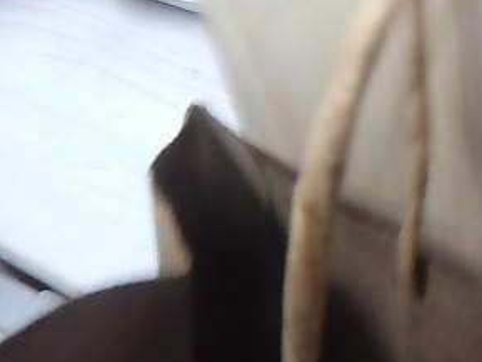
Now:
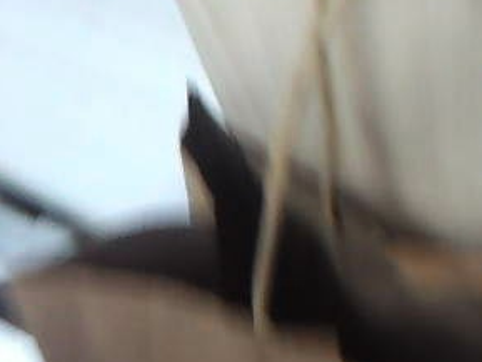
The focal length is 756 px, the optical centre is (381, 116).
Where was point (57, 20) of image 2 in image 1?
[71, 76]
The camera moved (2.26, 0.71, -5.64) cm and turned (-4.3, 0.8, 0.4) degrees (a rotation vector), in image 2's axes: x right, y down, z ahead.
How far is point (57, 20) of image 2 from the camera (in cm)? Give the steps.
In image 1: (71, 76)
Lens distortion: small
With the camera's turn undone = (71, 76) rotated by (4.3, -0.8, -0.4) degrees = (56, 21)
Shift in x = 56 - 57 = -1 px, too small to triangulate
Estimated depth: about 48.4 cm
